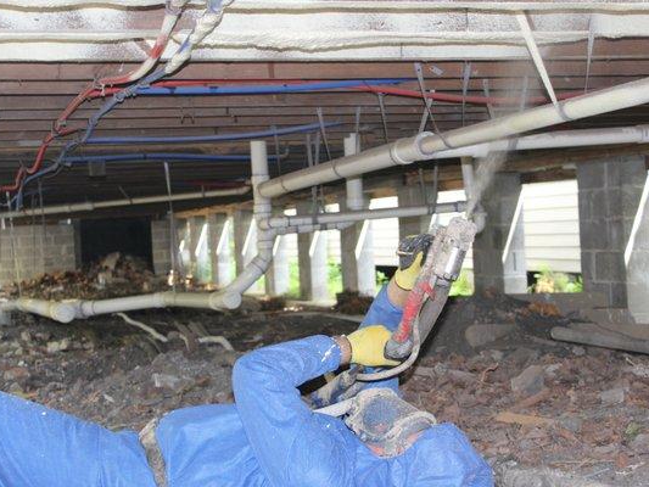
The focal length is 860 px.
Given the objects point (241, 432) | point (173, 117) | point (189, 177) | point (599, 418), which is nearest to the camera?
point (241, 432)

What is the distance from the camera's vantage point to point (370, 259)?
13.7 metres

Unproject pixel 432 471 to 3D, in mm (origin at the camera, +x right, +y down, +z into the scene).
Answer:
(321, 676, 2556)

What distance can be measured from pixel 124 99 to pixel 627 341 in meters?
3.55

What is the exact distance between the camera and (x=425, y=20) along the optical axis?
11.0ft

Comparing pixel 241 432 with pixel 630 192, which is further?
pixel 630 192

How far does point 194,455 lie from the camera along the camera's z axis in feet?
9.37

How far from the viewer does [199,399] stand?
5.34 meters

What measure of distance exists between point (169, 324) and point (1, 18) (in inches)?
297

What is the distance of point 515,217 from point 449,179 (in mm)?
916

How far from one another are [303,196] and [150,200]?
395 centimetres

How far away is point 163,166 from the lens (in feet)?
28.0

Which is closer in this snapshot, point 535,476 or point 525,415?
point 535,476

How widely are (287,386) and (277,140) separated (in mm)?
3833

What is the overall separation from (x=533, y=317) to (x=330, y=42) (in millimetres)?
4694

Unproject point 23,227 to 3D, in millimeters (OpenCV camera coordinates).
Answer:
(-6483, -354, 18526)

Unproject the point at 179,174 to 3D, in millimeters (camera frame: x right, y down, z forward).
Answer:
(-1614, -766, 9593)

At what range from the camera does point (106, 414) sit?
17.3 feet

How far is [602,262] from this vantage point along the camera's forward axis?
869cm

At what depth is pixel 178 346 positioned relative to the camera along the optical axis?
8.01 metres

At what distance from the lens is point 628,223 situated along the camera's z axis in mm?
8336

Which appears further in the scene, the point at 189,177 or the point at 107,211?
the point at 107,211

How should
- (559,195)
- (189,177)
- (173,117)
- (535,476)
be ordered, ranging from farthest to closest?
(559,195) > (189,177) > (173,117) > (535,476)
